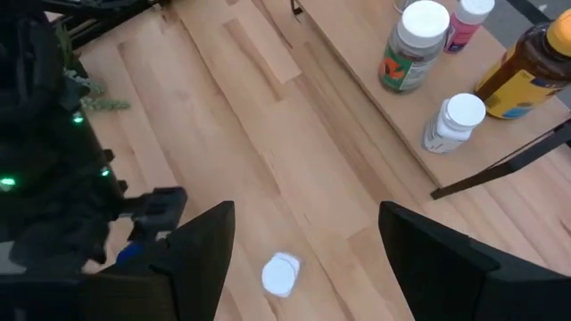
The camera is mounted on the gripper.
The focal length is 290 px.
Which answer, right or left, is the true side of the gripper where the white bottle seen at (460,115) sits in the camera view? right
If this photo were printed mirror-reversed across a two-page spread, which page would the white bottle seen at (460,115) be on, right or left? left
